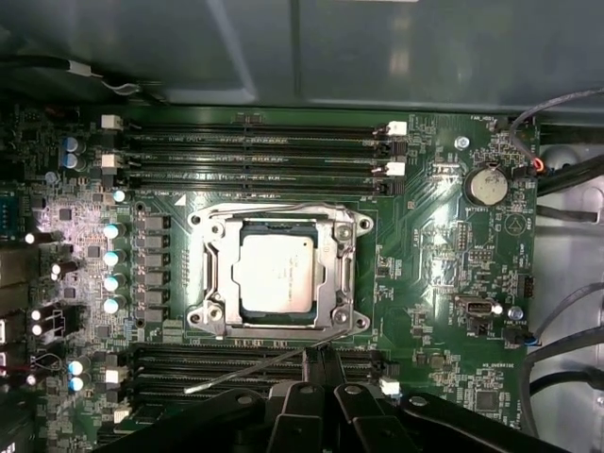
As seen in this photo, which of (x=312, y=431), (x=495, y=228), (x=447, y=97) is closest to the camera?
(x=312, y=431)

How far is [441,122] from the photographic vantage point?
0.674 ft

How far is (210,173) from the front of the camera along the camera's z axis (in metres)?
0.207

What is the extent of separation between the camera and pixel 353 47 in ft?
0.441

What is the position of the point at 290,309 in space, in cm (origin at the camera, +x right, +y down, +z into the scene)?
(-0.5, 4.1, 20.4)

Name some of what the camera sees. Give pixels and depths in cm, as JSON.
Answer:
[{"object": "cpu", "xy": [274, 274], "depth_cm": 20.3}, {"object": "cover", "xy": [346, 274], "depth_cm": 20.4}, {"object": "thin lever", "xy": [223, 378], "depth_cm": 20.9}]

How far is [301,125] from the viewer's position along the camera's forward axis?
0.205 metres

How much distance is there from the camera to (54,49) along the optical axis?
0.150 m

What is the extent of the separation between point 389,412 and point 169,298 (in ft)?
0.489

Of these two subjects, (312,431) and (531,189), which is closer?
(312,431)

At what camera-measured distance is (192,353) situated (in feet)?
0.695

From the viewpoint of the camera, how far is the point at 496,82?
0.164 m

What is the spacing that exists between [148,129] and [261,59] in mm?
89

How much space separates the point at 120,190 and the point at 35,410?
0.140 metres

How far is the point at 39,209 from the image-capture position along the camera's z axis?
21.0 centimetres

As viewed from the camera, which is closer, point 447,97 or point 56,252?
point 447,97

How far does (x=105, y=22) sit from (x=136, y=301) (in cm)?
14.3

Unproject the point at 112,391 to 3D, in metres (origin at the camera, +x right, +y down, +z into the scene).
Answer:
(-0.100, 0.084, 0.197)
